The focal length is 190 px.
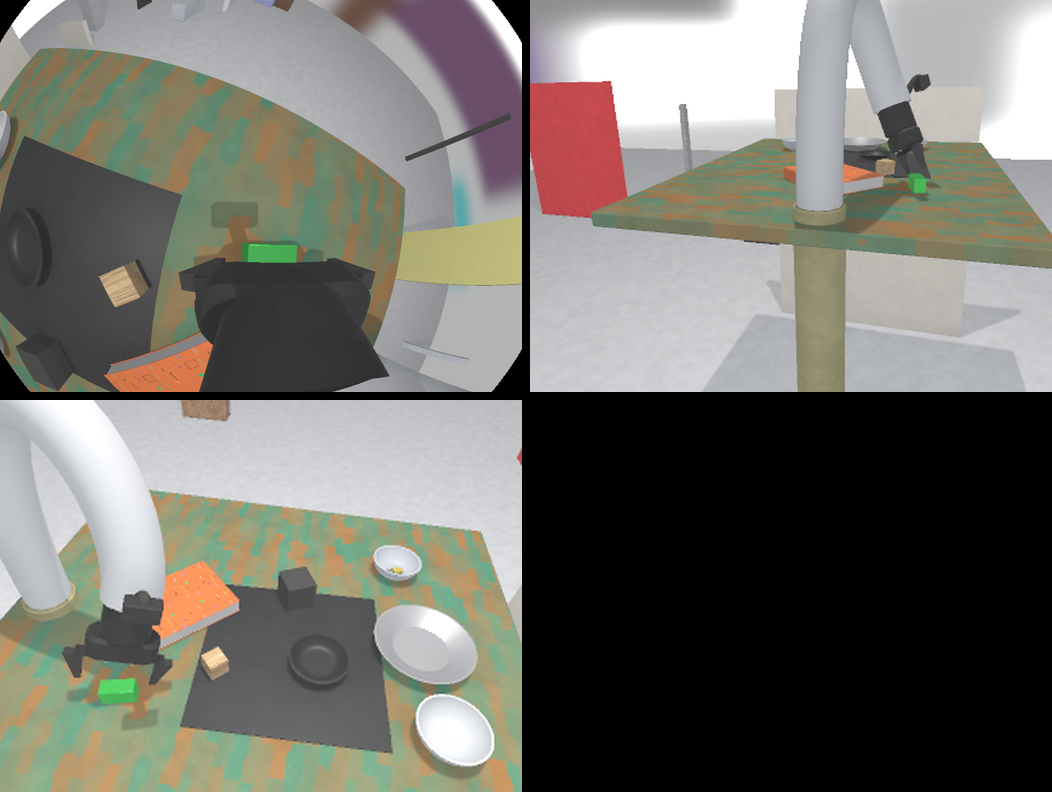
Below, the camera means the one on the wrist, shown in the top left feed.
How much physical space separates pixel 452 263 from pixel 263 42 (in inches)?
92.02

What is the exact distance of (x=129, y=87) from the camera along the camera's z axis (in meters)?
0.18

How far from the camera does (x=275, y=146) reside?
0.23m

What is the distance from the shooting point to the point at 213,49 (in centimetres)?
121.9

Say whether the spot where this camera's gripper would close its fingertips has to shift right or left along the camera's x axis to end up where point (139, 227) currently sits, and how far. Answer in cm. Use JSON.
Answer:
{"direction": "left", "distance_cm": 13.4}

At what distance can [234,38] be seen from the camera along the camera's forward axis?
1.31 metres

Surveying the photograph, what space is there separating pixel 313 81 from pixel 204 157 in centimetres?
173.0

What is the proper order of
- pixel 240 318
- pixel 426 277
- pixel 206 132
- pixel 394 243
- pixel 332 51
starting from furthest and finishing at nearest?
1. pixel 332 51
2. pixel 426 277
3. pixel 394 243
4. pixel 206 132
5. pixel 240 318

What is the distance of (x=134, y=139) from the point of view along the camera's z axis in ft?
0.56

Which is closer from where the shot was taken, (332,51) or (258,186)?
(258,186)

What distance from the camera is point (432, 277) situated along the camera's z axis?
76.6 centimetres

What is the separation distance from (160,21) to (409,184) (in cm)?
325.6

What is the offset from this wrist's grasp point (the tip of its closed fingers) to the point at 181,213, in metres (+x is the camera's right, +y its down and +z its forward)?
(-0.094, -0.041, 0.016)

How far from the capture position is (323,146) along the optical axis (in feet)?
0.82

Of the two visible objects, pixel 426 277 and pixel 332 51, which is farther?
pixel 332 51

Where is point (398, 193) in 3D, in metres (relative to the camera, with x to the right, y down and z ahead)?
(0.267, -0.004, 0.299)

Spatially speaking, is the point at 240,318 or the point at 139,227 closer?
the point at 240,318

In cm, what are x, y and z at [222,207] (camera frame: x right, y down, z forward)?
(-3.9, 1.1, 19.1)

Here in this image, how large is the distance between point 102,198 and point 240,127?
17.7cm

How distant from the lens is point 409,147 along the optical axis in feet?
6.28

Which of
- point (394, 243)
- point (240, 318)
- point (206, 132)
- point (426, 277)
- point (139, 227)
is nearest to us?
point (240, 318)

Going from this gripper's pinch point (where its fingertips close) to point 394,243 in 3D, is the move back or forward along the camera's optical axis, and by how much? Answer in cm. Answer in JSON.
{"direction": "forward", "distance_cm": 11.1}

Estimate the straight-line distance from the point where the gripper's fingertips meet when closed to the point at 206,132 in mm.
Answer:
156

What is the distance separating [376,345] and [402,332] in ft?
1.78

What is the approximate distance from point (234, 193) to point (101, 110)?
0.21m

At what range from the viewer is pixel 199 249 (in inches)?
6.92

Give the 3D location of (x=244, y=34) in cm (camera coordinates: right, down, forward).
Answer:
(-16.4, -159.1, 136.6)
